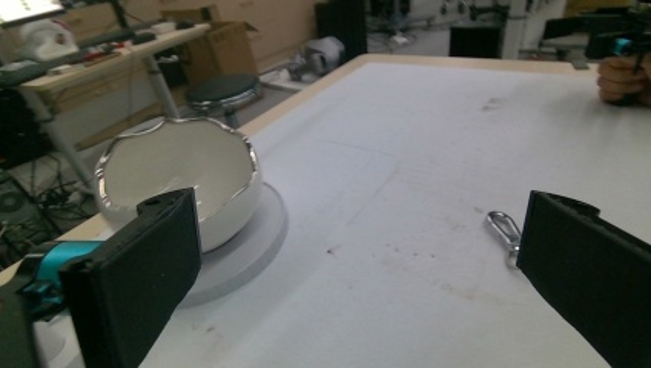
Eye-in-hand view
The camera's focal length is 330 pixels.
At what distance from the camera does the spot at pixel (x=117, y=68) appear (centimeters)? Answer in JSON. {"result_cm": 128.0}
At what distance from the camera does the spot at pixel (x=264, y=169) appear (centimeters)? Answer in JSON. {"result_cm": 43.0}
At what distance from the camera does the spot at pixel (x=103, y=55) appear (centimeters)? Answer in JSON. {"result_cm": 133.1}
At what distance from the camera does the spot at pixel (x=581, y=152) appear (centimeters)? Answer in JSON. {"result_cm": 38.0}
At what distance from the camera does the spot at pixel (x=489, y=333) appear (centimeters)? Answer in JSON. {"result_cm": 22.2}
